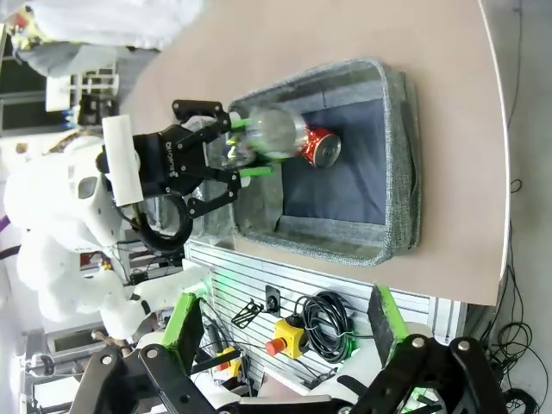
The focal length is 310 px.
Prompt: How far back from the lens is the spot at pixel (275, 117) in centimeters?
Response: approx. 34.1 centimeters

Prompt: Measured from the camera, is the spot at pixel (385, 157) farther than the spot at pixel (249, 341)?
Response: no

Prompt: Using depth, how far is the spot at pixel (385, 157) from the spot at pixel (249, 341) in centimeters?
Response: approx. 77.4 centimeters

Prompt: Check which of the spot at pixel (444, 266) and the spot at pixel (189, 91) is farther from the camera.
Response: the spot at pixel (189, 91)

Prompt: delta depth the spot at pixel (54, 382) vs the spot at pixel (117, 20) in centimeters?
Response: approx. 216.6 centimeters

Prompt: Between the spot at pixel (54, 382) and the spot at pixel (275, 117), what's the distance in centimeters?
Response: approx. 449.2 centimeters

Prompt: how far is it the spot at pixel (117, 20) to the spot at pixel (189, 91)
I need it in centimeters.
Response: approx. 37.1 centimeters

